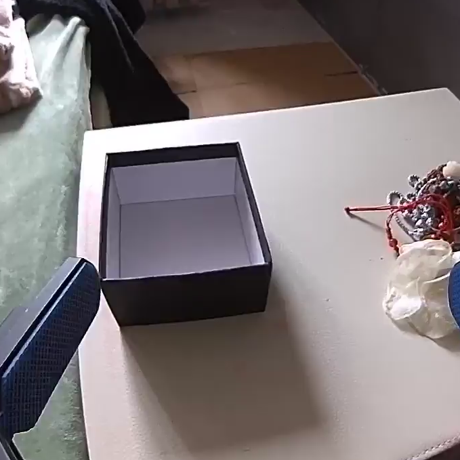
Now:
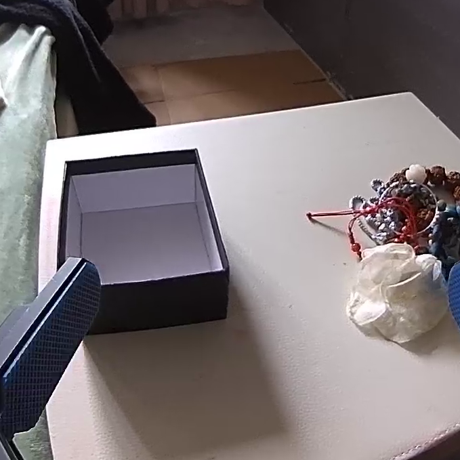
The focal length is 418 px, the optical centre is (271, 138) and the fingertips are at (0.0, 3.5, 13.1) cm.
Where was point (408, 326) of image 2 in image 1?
[442, 322]
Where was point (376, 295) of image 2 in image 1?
[412, 290]
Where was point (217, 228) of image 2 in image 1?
[259, 222]
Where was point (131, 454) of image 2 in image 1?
[166, 445]
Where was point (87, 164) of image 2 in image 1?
[128, 156]
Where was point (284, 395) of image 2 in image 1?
[320, 389]
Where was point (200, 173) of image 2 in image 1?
[242, 166]
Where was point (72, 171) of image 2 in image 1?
[112, 163]
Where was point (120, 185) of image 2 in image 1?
[161, 177]
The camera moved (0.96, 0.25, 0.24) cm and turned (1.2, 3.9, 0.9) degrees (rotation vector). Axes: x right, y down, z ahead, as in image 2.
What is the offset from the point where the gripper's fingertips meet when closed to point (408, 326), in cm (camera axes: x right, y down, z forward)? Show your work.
Same point in image 1: (442, 322)
Lens distortion: too large to triangulate
Depth by eye ≈ 25.2 cm
Right of the camera ≈ 9.3 cm
Down from the camera ≈ 12.8 cm
Offset = (right, down, depth) - fingertips = (9.3, 12.8, 25.2) - (0.0, 3.5, 13.1) = (9.3, 9.3, 12.1) cm
Is that point where the fingertips would close? no
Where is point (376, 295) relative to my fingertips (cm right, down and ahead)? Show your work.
Same point in image 1: (412, 290)
Lens distortion: too large to triangulate
Depth by eye ≈ 27.5 cm
Right of the camera ≈ 7.5 cm
Down from the camera ≈ 11.1 cm
Offset = (right, down, depth) - fingertips = (7.5, 11.1, 27.5) - (0.0, 3.5, 13.1) = (7.5, 7.6, 14.4) cm
Is that point where the fingertips would close? no
